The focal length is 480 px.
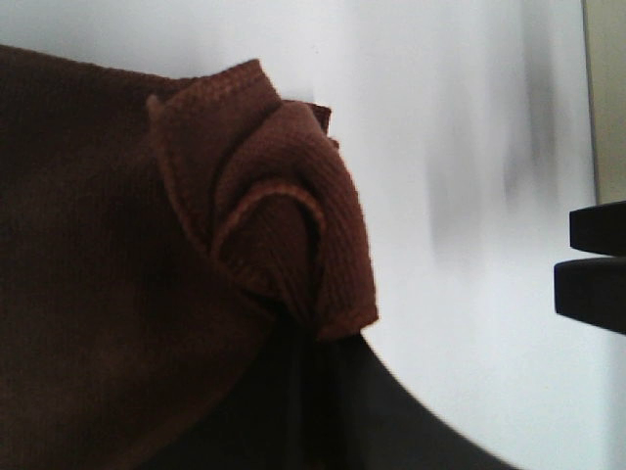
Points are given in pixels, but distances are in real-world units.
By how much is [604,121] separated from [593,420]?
243mm

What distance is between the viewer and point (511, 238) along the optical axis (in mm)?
329

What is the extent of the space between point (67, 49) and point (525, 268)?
1.000 ft

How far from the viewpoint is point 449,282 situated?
0.962ft

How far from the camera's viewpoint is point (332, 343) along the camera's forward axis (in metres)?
0.097

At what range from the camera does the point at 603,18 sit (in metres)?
0.381

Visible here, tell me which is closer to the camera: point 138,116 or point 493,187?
point 138,116

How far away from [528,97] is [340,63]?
16.8 centimetres

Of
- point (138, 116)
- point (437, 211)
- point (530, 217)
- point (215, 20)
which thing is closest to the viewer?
point (138, 116)

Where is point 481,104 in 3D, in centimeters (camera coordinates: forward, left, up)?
(31.1, -10.9, 7.0)

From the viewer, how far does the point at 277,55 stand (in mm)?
222

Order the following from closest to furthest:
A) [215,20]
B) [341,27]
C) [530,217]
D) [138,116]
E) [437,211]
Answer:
[138,116]
[215,20]
[341,27]
[437,211]
[530,217]

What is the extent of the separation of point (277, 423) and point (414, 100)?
23.5 centimetres

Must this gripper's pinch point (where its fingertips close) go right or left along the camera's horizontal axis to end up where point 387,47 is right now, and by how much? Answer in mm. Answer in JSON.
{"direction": "right", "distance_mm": 41}

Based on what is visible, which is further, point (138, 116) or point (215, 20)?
point (215, 20)

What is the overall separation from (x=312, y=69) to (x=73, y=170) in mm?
122

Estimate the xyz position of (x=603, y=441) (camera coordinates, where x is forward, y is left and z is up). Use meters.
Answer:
(0.409, -0.245, -0.191)

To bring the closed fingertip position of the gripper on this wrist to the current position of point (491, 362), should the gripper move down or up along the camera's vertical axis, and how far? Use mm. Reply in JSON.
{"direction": "down", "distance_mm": 66}

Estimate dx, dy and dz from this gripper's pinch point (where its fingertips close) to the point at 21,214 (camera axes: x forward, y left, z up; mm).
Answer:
(29, 89, 31)

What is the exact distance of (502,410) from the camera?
325 mm

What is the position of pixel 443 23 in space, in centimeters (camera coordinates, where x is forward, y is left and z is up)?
(28.8, -7.8, 11.3)

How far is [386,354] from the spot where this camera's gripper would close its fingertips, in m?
0.153

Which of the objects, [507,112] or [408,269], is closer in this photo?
[408,269]

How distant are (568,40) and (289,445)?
402 mm

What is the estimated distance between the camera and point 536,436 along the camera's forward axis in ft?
1.145

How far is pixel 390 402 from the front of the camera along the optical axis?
76mm

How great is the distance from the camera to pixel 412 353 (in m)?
0.274
